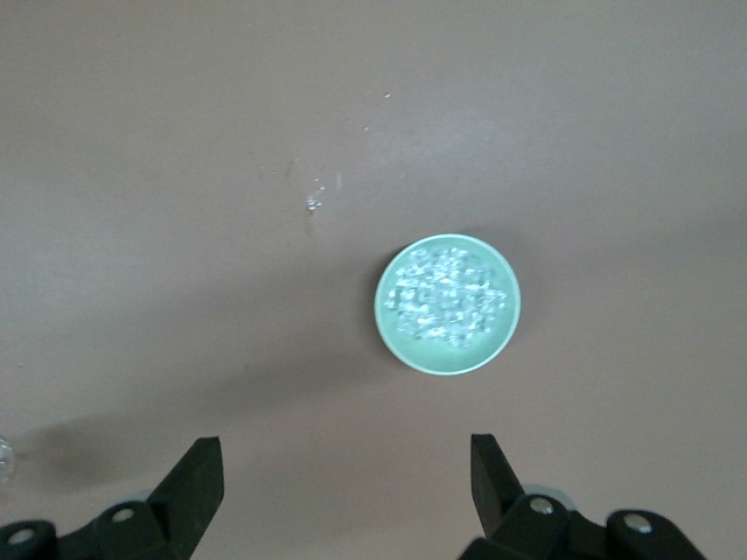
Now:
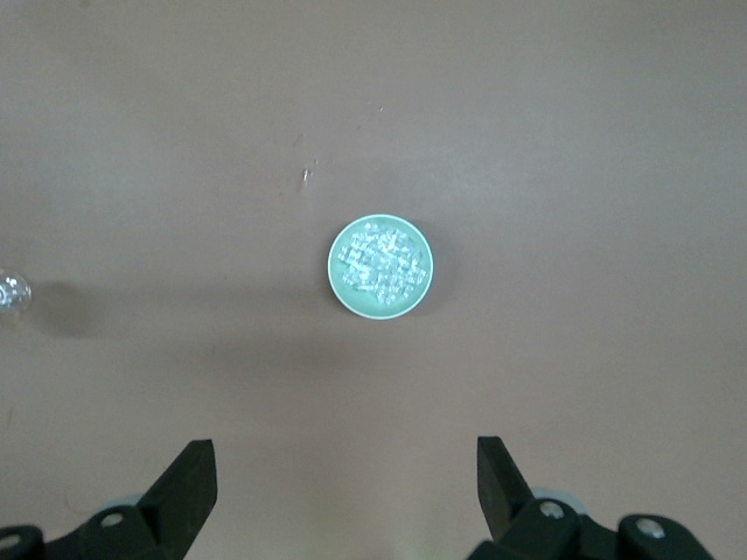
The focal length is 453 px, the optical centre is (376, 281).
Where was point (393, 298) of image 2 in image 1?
[471, 336]
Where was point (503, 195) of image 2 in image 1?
[577, 163]
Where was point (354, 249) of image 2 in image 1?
[404, 288]
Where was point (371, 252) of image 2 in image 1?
[428, 287]
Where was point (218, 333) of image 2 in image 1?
[258, 436]
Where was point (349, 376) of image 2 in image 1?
[437, 445]
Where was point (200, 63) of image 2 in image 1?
[135, 103]
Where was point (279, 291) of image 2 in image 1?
[320, 365]
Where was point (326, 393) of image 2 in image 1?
[413, 473]
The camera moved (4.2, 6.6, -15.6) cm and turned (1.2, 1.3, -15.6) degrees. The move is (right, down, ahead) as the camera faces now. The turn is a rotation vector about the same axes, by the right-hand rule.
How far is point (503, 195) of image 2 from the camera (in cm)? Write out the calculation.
In image 1: (577, 163)
Lens distortion: small
With the camera's turn undone = (577, 163) rotated by (-1.2, -1.3, 15.6) degrees = (587, 230)
Shift in x = 587 - 503 = 84 px
Pixels from centre = 587 - 376 = 211 px
Depth = (focal length × move right - pixels from centre × move ahead) / shift = (453 × 4.2 - 211 × (-15.6)) / 84 = (1902.6 - (-3291.6)) / 84 = 5194.2 / 84 = 61.8 cm
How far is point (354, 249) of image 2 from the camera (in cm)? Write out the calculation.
In image 1: (404, 288)
Lens distortion: small
With the camera's turn undone = (404, 288) rotated by (-1.2, -1.3, 15.6) degrees = (390, 303)
Shift in y = 303 - 249 = 54 px
Pixels from centre = 303 - 281 = 22 px
Depth = (focal length × move down - pixels from centre × move ahead) / shift = (453 × 6.6 - 22 × (-15.6)) / 54 = (2989.8 - (-343.2)) / 54 = 3333 / 54 = 61.7 cm
